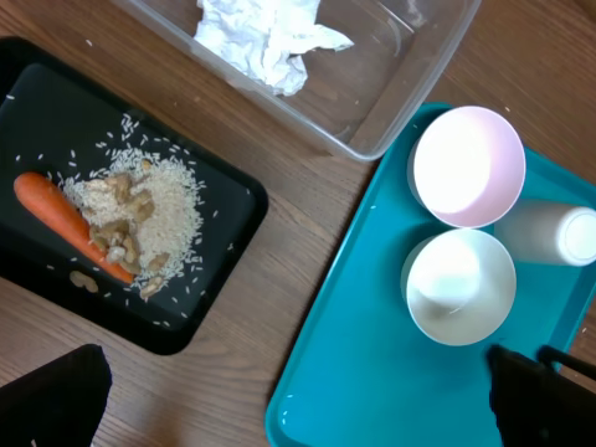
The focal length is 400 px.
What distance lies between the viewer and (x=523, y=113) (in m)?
0.45

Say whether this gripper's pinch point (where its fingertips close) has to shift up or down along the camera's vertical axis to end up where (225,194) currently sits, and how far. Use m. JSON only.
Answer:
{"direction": "up", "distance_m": 0.063}

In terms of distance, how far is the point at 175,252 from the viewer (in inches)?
15.70

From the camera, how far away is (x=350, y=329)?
1.440 feet

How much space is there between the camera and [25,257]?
0.39m

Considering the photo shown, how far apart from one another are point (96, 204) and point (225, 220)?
12.1 cm

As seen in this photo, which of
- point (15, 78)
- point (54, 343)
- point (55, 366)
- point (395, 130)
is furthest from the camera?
point (54, 343)

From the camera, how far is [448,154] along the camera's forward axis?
42.6 cm

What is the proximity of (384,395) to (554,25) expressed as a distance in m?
0.46

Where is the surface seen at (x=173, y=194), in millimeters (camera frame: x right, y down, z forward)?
(-121, -28, 394)

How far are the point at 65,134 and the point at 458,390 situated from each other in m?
0.50

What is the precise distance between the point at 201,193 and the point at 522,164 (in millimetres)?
323

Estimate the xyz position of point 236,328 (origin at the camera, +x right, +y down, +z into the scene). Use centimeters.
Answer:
(-6.4, 11.0, 42.1)

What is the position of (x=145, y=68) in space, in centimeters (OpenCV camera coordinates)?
(-14.6, -14.9, 38.9)

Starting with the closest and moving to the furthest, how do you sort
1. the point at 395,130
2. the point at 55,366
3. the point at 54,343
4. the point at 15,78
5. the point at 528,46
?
the point at 55,366
the point at 395,130
the point at 15,78
the point at 54,343
the point at 528,46

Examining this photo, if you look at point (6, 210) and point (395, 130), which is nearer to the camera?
point (395, 130)

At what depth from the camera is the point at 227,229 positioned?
1.347 feet

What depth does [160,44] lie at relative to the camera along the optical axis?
390 mm

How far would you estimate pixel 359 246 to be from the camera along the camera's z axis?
433mm

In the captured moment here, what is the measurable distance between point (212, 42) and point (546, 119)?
14.91 inches

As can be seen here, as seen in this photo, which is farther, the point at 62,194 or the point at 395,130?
the point at 62,194

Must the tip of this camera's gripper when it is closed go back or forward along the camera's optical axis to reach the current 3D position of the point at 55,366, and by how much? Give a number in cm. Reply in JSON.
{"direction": "back", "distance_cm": 1.7}

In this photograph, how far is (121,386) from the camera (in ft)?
1.34

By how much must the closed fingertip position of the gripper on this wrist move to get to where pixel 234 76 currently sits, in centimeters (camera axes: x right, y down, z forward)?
(-5.2, -15.2, 23.0)

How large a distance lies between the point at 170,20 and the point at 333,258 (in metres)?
0.28

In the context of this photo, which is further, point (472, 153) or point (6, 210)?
point (472, 153)

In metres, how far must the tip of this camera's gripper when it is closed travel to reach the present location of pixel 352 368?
0.37
